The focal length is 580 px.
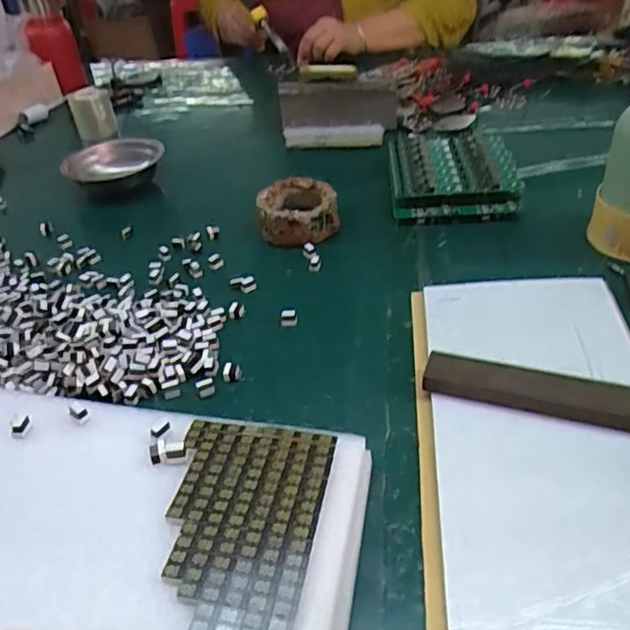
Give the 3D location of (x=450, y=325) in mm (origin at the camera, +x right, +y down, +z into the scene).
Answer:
(111, 9, 478)

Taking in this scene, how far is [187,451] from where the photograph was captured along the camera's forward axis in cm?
36.5

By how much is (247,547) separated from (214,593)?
28 mm

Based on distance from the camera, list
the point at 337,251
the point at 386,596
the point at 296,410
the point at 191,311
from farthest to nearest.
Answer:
1. the point at 337,251
2. the point at 191,311
3. the point at 296,410
4. the point at 386,596

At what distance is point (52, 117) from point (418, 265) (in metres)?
0.740

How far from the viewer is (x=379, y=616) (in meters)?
0.307

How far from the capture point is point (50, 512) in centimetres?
34.1

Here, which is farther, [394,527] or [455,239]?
[455,239]

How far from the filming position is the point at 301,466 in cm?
35.1

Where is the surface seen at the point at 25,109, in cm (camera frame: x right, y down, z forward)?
(-46.8, -33.2, 94.0)

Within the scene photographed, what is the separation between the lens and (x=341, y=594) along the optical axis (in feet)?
0.983

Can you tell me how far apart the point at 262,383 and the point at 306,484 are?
131 mm

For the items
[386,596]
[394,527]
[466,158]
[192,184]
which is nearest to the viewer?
[386,596]

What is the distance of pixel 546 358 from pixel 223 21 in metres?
1.262

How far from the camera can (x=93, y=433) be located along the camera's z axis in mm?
390

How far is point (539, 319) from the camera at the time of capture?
0.462 meters

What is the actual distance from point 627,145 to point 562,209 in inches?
4.89

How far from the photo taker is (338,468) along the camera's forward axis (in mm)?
350

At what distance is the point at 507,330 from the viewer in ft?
1.508

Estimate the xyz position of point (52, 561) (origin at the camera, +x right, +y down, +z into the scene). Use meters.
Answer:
(-0.142, 0.134, 0.316)

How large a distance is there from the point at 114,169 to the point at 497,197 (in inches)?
19.44

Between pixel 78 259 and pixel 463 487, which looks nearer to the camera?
pixel 463 487

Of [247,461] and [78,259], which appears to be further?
[78,259]
